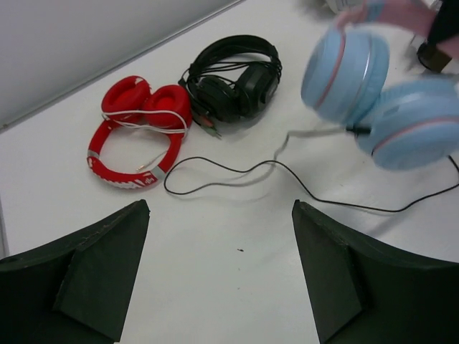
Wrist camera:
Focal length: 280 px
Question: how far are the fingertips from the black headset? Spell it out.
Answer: Three hundred four millimetres.

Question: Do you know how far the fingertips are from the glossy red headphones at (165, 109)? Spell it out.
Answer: Three hundred forty-five millimetres.

